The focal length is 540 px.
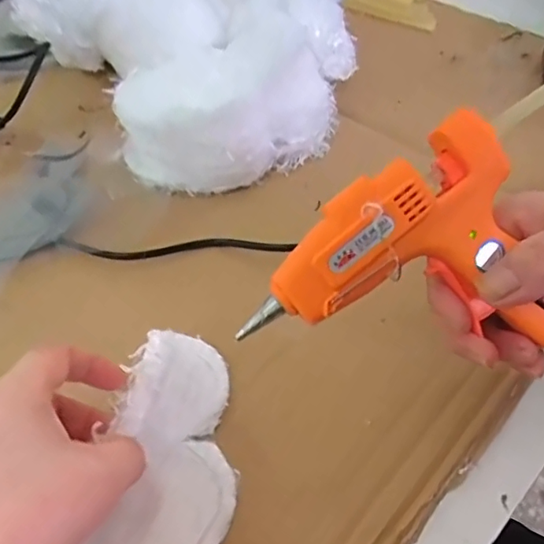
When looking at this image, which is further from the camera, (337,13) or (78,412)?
(337,13)

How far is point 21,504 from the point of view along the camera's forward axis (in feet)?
0.60

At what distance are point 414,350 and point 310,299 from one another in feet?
0.34

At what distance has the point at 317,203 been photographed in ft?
1.27

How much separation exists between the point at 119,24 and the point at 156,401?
0.33 meters

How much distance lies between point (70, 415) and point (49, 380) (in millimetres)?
47

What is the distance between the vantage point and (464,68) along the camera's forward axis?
1.546ft

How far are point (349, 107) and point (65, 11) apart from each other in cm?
27.3

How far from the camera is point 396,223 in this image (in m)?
0.21

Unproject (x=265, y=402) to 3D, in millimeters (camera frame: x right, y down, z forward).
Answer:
(-2, 74, 300)

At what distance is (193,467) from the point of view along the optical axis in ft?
0.90

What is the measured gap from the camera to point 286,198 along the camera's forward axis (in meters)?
0.39

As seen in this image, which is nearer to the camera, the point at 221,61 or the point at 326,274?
the point at 326,274

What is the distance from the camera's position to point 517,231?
23.0 cm

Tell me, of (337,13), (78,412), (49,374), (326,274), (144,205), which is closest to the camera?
(326,274)

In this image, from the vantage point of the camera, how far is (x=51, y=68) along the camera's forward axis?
20.75 inches

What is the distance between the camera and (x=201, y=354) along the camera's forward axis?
1.026 feet

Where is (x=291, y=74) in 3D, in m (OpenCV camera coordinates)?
(0.017, -0.140, 0.397)

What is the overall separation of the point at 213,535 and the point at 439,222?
178 mm

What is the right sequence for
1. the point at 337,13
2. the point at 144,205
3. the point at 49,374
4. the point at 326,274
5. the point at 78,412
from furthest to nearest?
1. the point at 337,13
2. the point at 144,205
3. the point at 78,412
4. the point at 49,374
5. the point at 326,274

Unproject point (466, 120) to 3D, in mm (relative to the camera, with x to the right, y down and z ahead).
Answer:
(81, -62, 220)

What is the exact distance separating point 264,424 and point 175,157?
0.641ft

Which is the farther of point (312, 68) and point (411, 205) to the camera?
point (312, 68)
